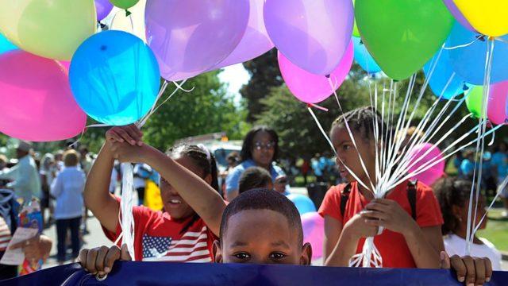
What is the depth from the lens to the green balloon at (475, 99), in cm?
334.8
